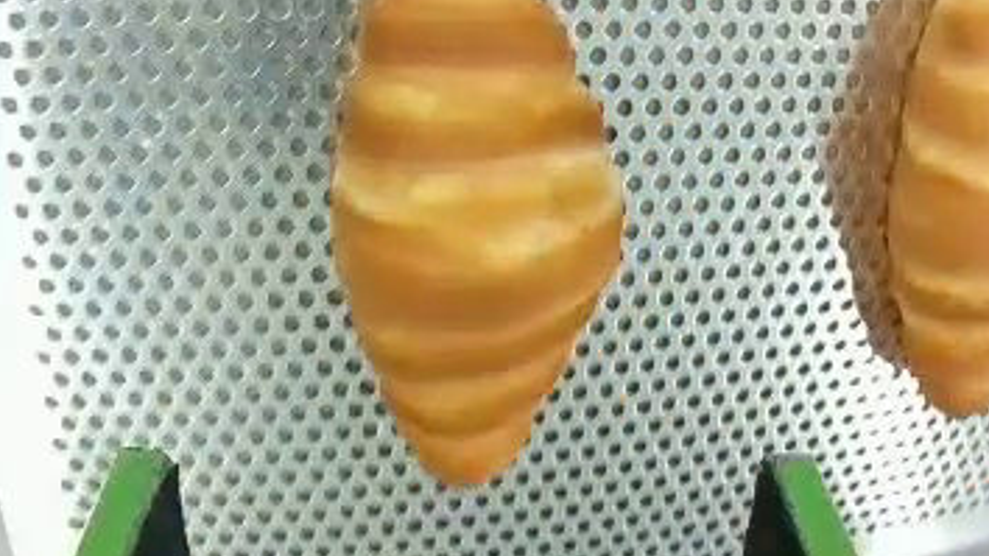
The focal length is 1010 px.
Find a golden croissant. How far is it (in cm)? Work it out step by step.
Position in the image: (479, 213)
Opposite edges: (333, 196), (618, 196)
Size in pixels = 618 - 333 = 285 px
Actual size ≈ 6.4 cm
Distance = focal length × actual size / size in pixels = 1010 × 6.4 / 285 = 22.7 cm
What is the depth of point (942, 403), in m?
0.284
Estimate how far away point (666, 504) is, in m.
0.306
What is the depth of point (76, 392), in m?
0.261
